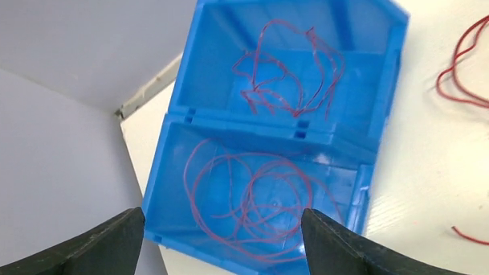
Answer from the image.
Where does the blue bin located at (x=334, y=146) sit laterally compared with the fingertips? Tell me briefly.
Best guess: 9.9 cm to the right.
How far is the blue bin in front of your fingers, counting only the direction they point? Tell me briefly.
12.5 cm forward.
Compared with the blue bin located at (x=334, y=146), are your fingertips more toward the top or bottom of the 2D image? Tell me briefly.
The fingertips are nearer the bottom of the 2D image than the blue bin located at (x=334, y=146).
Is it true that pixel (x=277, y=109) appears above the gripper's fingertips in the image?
Yes.
